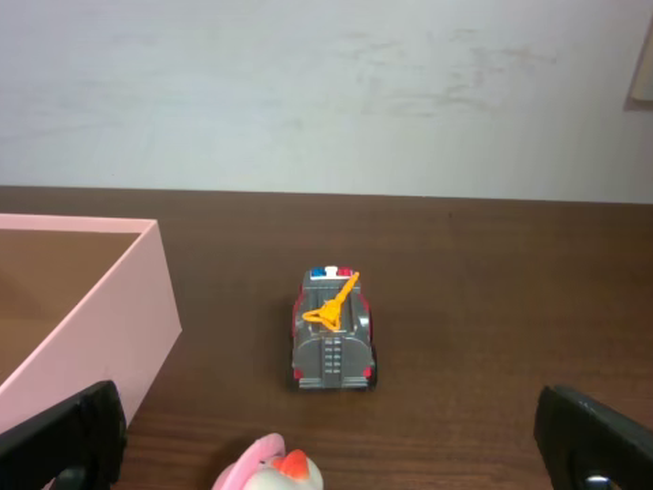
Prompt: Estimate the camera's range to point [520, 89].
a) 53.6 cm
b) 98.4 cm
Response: a) 53.6 cm

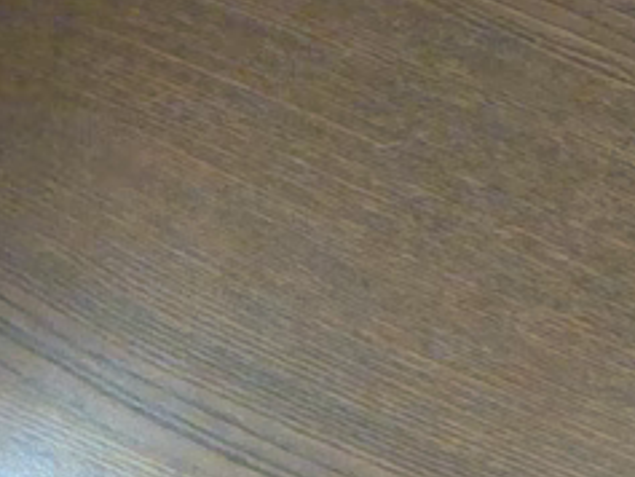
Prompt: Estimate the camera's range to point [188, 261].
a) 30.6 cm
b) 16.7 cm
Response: a) 30.6 cm

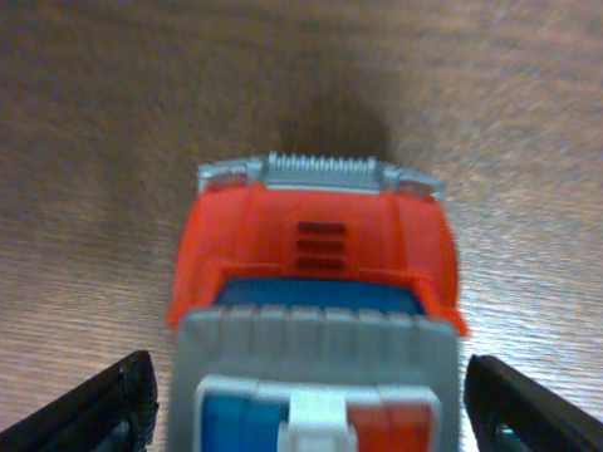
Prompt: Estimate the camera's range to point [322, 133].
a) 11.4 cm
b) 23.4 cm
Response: a) 11.4 cm

